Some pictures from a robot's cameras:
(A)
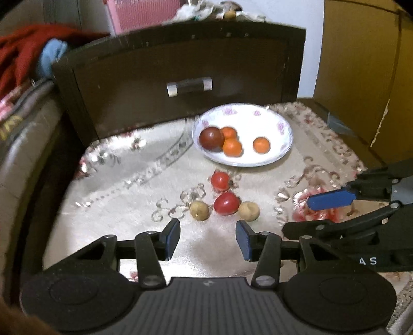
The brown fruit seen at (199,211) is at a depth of twenty-five centimetres.
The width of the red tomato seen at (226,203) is three centimetres.
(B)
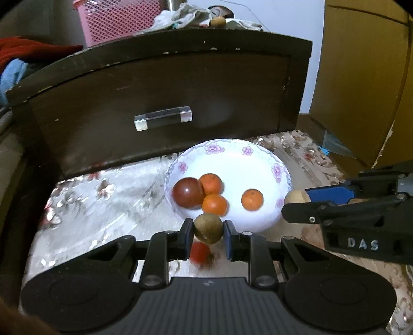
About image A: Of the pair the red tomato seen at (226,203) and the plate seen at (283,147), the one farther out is the plate.
